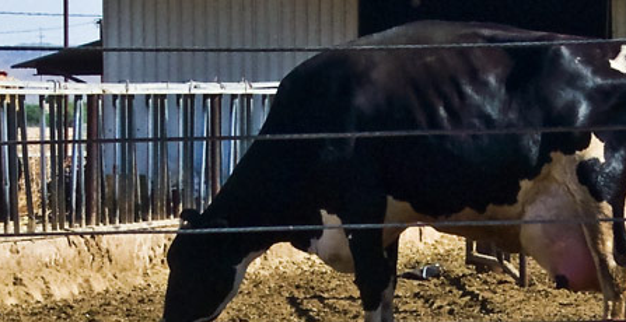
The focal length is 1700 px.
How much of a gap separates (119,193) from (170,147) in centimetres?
114

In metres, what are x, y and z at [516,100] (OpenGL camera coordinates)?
(1.08, 0.32, -8.96)

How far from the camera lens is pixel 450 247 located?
14499mm

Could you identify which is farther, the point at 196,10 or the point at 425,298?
the point at 196,10

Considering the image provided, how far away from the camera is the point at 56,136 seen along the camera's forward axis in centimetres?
1322

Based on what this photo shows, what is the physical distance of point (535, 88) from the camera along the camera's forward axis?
8898 millimetres

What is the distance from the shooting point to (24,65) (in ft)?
101

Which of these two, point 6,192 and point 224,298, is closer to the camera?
point 224,298

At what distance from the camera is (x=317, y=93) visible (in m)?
9.26

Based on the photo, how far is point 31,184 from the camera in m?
12.5

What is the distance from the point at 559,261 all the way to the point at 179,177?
19.4 ft

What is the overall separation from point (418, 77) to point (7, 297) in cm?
386

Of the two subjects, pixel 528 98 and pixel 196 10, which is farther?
pixel 196 10

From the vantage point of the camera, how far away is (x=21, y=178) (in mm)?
13922

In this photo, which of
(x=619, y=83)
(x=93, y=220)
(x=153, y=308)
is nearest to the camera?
(x=619, y=83)

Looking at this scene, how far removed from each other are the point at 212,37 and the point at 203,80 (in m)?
0.70

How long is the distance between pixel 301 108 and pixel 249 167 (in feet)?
1.65

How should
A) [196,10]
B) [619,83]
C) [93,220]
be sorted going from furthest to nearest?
[196,10]
[93,220]
[619,83]

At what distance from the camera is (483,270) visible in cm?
1249

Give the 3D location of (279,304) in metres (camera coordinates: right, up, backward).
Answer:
(-0.22, -0.93, -11.07)

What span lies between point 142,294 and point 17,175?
141 centimetres

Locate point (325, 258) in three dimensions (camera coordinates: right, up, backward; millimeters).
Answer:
(70, -538, -9412)

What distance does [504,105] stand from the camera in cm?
899
